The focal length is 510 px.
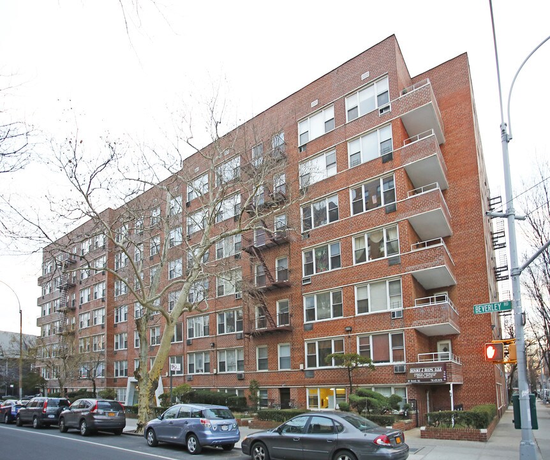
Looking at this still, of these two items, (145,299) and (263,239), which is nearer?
(145,299)

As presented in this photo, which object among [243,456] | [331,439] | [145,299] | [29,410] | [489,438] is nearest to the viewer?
[331,439]

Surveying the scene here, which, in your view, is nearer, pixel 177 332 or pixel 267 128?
pixel 267 128

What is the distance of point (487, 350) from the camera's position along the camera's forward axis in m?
13.5

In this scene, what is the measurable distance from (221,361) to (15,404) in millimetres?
12319

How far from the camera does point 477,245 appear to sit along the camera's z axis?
25.3 m

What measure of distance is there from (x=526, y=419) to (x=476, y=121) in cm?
2377

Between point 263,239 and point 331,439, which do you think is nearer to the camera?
point 331,439

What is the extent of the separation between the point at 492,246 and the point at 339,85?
16.1 meters

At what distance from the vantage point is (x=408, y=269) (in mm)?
23984

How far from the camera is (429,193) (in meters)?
23.8

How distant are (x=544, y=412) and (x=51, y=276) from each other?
36.3 meters

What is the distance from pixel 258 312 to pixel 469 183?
14.2 m

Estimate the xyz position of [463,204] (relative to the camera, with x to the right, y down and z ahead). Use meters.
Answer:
(9.74, -1.33, 26.11)

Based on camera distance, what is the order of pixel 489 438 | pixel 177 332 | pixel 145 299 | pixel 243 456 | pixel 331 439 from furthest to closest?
pixel 177 332 > pixel 145 299 > pixel 489 438 > pixel 243 456 > pixel 331 439

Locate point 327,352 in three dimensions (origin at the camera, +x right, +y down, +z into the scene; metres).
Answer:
(2.78, 6.53, 27.03)

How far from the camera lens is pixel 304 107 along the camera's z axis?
31.3 m

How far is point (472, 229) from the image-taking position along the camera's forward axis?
83.8ft

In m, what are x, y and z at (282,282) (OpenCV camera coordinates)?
(0.42, 2.99, 29.09)

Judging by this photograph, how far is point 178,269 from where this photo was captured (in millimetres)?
38500

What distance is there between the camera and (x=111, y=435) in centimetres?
2148

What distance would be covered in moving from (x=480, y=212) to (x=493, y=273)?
850cm

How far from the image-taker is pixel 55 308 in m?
58.2
